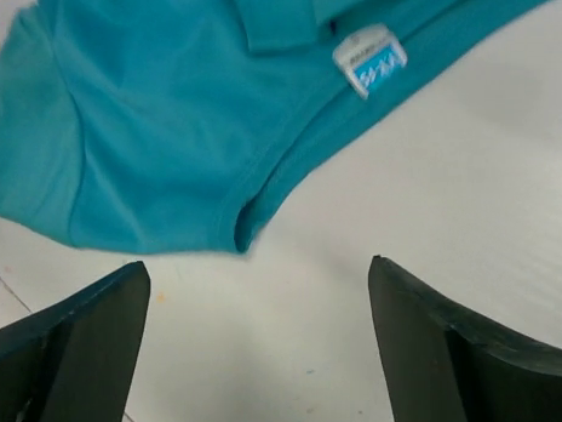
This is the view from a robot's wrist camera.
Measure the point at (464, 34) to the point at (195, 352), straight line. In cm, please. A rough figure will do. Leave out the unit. 20
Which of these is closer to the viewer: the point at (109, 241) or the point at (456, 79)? point at (456, 79)
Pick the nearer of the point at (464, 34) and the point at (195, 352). point at (464, 34)
